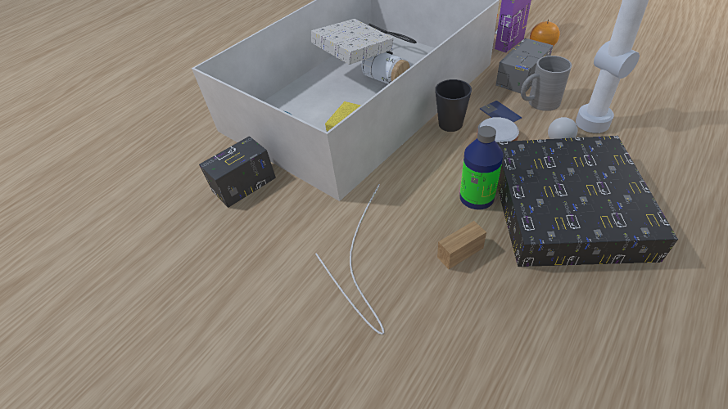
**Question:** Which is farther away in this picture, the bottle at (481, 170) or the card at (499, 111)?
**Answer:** Looks like the card.

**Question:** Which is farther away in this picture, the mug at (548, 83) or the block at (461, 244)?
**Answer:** Looks like the mug.

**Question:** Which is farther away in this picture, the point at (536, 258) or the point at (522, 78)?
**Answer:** Looks like the point at (522, 78).

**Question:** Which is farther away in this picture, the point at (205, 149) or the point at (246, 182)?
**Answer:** Looks like the point at (205, 149).

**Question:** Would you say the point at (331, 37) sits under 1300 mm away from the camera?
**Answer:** Yes.

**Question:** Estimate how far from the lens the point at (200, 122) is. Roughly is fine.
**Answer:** Somewhere near 1097 mm.

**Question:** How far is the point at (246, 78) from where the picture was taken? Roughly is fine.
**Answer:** Its depth is about 1058 mm.

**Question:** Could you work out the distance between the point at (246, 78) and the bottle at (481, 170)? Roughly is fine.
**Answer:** It comes to 623 mm.

